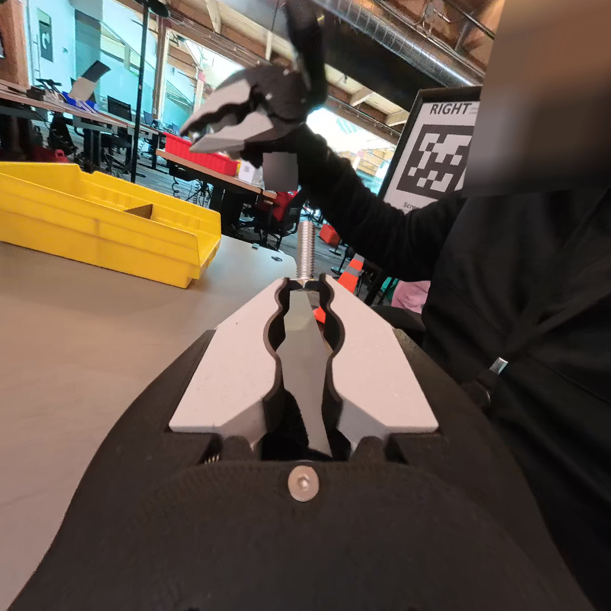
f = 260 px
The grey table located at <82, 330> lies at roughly 292 mm from the camera.
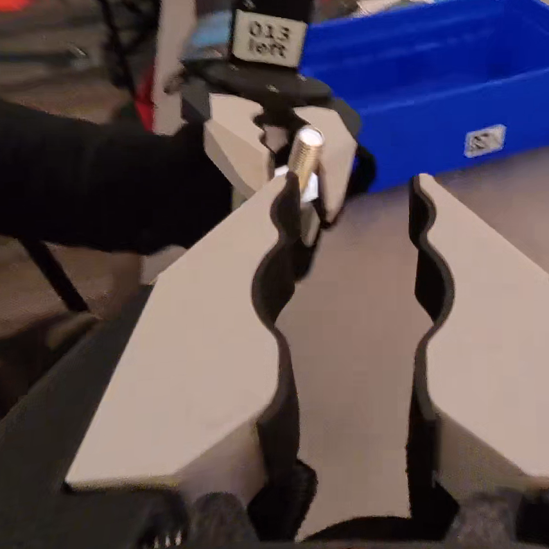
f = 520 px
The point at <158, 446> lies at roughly 72 mm from the camera.
